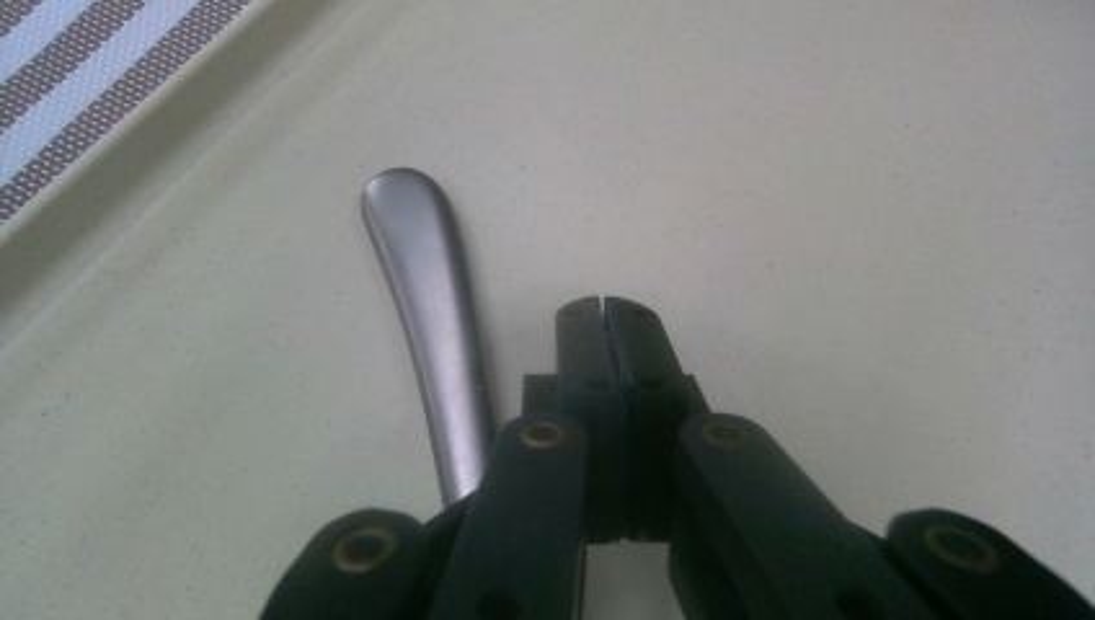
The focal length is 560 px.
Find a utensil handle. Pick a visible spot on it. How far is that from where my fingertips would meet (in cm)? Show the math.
Where the fingertips would meet: at (595, 347), depth ≈ 11.4 cm
Utensil handle: at (427, 311), depth ≈ 11.7 cm
Forward = object depth - fingertip depth = 11.7 - 11.4 = 0.3 cm
Right of the fingertips ≈ -3.5 cm
Down from the fingertips ≈ -0.7 cm
Total distance = sqrt(forward^2 + right^2 + down^2) = sqrt(0.3^2 + (-3.5)^2 + (-0.7)^2) = 3.6 cm
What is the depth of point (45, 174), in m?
0.129
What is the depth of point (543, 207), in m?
0.129
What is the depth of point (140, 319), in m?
0.115
